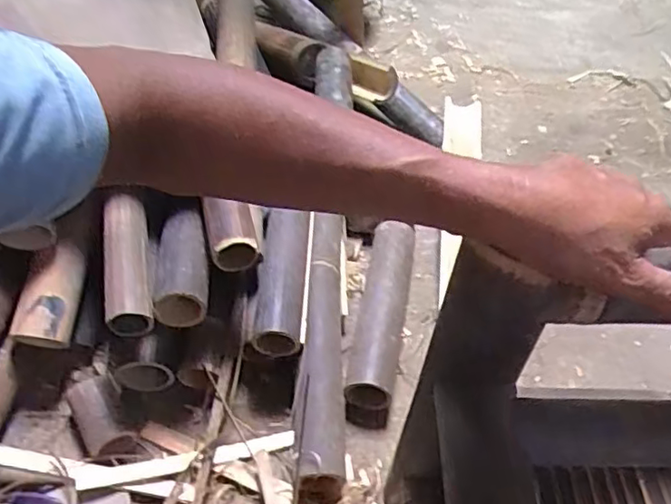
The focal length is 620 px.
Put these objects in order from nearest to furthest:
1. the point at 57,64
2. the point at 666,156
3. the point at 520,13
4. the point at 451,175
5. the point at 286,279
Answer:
1. the point at 57,64
2. the point at 451,175
3. the point at 286,279
4. the point at 666,156
5. the point at 520,13

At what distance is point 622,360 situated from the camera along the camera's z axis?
934mm

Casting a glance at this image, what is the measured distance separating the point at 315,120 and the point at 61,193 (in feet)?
0.449

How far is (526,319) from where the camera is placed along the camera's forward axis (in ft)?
1.410

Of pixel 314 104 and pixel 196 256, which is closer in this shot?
pixel 314 104

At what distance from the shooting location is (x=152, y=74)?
0.352 m

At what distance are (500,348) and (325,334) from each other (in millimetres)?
371

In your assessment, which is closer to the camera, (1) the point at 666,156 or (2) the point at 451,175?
(2) the point at 451,175

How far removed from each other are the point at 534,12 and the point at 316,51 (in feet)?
2.701

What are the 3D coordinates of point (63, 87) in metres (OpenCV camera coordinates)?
(-0.131, -0.079, 0.297)

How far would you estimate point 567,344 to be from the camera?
37.33 inches

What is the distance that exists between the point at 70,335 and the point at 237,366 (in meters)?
0.227

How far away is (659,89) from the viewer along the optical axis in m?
1.358

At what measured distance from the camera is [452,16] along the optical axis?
157.5 cm

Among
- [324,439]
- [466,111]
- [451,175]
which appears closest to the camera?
[451,175]

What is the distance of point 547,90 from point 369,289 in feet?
2.359

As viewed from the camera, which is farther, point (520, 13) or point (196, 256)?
point (520, 13)

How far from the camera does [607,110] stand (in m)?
1.322

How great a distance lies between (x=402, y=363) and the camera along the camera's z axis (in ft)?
2.896

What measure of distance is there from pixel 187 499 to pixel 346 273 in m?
0.400

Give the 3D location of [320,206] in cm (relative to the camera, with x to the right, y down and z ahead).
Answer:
(-0.9, -2.8, 37.6)

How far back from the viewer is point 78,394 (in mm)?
765

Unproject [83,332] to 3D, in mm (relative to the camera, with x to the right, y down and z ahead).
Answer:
(-339, 108, 829)
